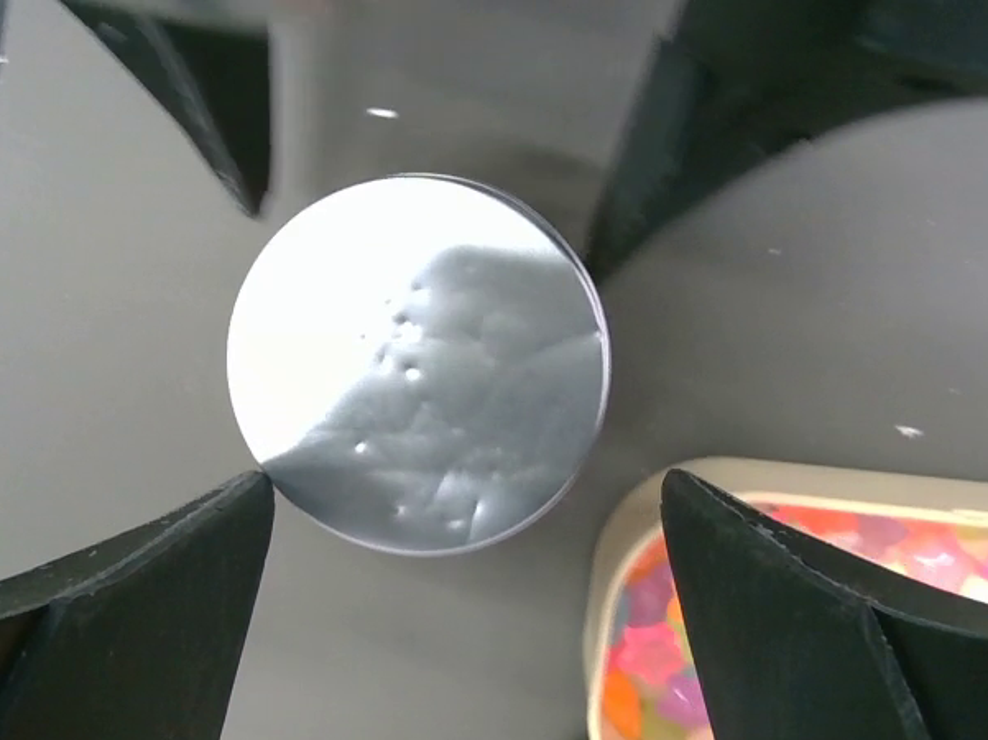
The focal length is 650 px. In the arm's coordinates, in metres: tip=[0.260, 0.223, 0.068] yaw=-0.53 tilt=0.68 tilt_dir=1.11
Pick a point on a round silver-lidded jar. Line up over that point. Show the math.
Round silver-lidded jar: at (420, 354)
Where the gripper would land: (467, 487)
Offset right in the picture ≈ -0.008 m
Offset up in the picture ≈ 0.032 m
Picture right, in the arm's axes = (cos(yaw), sin(yaw)) = (cos(-0.53), sin(-0.53)) = (0.863, -0.506)
Picture up, in the arm's axes = (-sin(yaw), cos(yaw)) = (0.506, 0.863)
Move = offset right · picture right + offset up · picture up = -0.008 · (0.863, -0.506) + 0.032 · (0.506, 0.863) = (0.009, 0.032) m
Target = tip + move = (0.260, 0.223) + (0.009, 0.032) = (0.269, 0.255) m
Distance to move = √(0.009² + 0.032²) = 0.033 m
Lined up already (within 0.02 m)? 0.033 ≥ 0.02, so no
